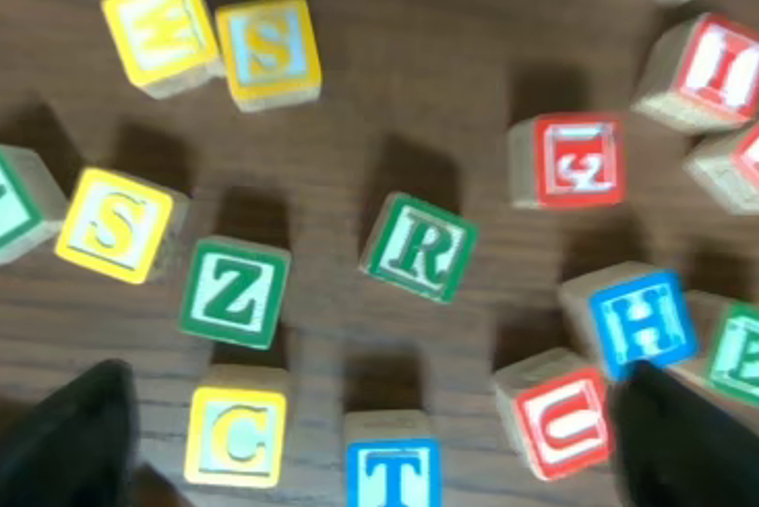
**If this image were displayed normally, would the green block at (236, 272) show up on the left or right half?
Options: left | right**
left

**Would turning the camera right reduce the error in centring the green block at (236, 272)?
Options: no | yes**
no

